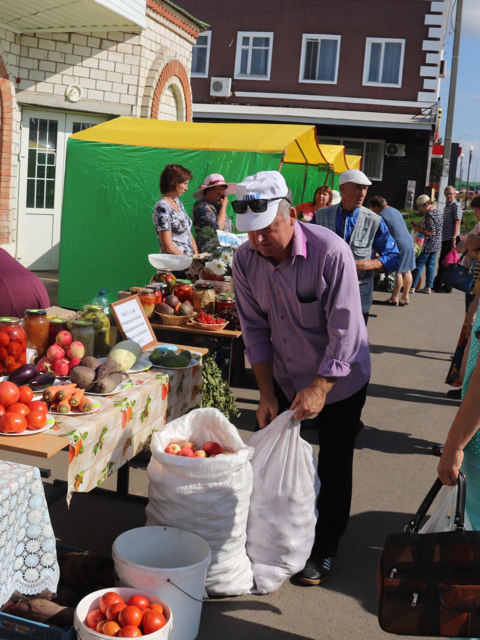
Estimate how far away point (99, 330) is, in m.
4.000
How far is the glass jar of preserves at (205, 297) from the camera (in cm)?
580.9
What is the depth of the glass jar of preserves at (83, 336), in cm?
383.2
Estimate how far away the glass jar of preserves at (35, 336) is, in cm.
369.3
